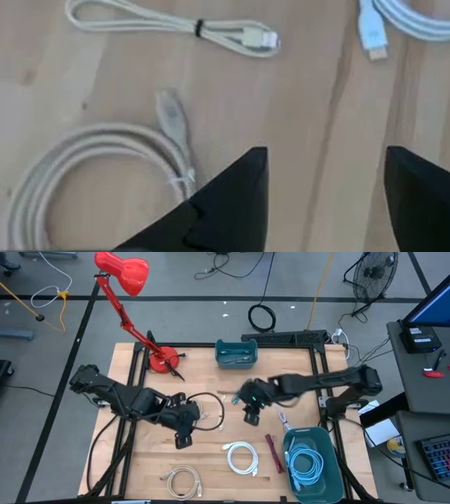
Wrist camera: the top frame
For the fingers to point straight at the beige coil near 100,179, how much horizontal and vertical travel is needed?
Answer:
Left by 15.3 cm; down by 12.1 cm
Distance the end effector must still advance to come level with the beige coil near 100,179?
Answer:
18.1 cm
